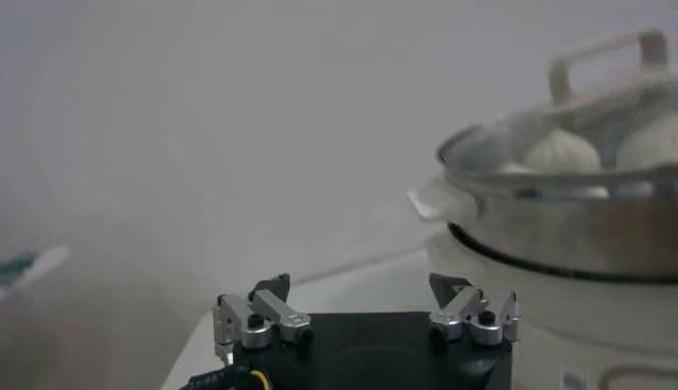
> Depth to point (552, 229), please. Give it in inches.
It's 8.6 in away.
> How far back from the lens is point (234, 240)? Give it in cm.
Roughly 61.8 cm.
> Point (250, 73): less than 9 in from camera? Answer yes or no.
no
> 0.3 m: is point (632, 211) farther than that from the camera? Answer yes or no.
no
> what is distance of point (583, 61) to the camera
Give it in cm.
It's roughly 55.8 cm from the lens.
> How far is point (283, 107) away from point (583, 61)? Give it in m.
About 0.491 m, straight-line.
